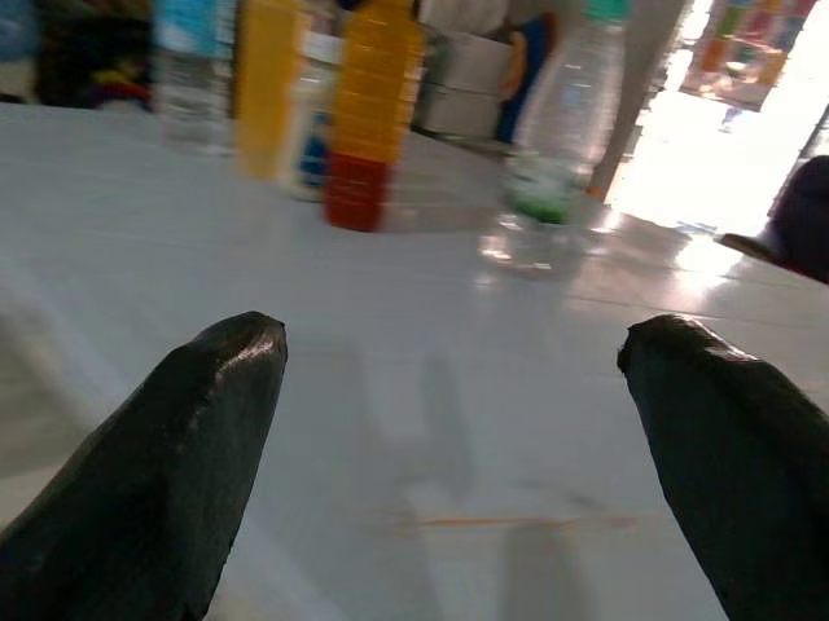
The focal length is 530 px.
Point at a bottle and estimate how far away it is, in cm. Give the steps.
Pixel: (565, 123)
Edge pixels: (522, 117), (606, 146)
Apparent size = √((606 - 522)² + (146 - 117)²) = 89 px
Actual size ≈ 6.8 cm
Depth = focal length × actual size / apparent size = 530 × 6.8 / 89 = 40.5 cm
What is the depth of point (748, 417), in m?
0.067
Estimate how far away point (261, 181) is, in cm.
49.1
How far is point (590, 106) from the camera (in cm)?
36.8
